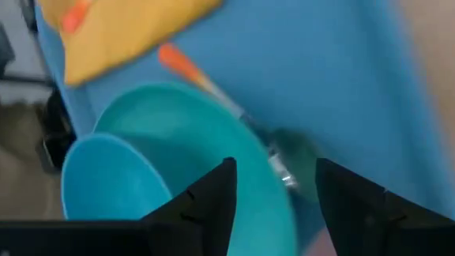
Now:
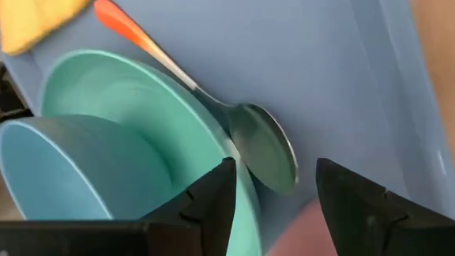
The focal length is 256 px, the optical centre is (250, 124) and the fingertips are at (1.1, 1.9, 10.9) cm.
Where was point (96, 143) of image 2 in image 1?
[155, 156]
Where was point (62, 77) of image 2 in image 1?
[125, 104]
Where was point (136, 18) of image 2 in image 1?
[195, 61]
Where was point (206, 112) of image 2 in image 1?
[250, 133]
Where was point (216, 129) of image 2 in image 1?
[258, 148]
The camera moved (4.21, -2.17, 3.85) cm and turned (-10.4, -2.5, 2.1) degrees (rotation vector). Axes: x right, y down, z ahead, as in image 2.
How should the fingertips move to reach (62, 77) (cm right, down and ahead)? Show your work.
In image 1: (125, 104)
Lens distortion: small
Without the rotation = (125, 104) rotated by (10.4, 2.5, -2.1) degrees = (134, 61)
Parallax in x = 134 - 62 = 72 px
Pixels from centre = 134 - 250 = -116 px
Depth = (focal length · move right - pixels from centre · move ahead) / parallax = (256 · 4.21 - (-116) · 3.85) / 72 = (1077.76 - (-446.6)) / 72 = 1524.36 / 72 = 21.2 cm
Right of the camera ≈ -15.8 cm
Down from the camera ≈ -3.9 cm
From the fingertips = (right, down, depth) - fingertips = (-15.8, -3.9, 21.2) - (1.1, 1.9, 10.9) = (-16.9, -5.8, 10.3) cm
Between the fingers? no
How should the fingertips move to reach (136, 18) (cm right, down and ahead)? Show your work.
In image 1: (195, 61)
Lens distortion: small
Without the rotation = (195, 61) rotated by (10.4, 2.5, -2.1) degrees = (200, 12)
Parallax in x = 200 - 136 = 64 px
Pixels from centre = 200 - 250 = -50 px
Depth = (focal length · move right - pixels from centre · move ahead) / parallax = (256 · 4.21 - (-50) · 3.85) / 64 = (1077.76 - (-192.5)) / 64 = 1270.26 / 64 = 19.8 cm
Right of the camera = (x - centre x) · depth / focal length = (136 - 250) · 19.8 / 256 = -8.8 cm
Down from the camera = (y - centre y) · depth / focal length = (18 - 124) · 19.8 / 256 = -8.2 cm
From the fingertips = (right, down, depth) - fingertips = (-8.8, -8.2, 19.8) - (1.1, 1.9, 10.9) = (-9.9, -10.1, 8.9) cm
Between the fingers? no
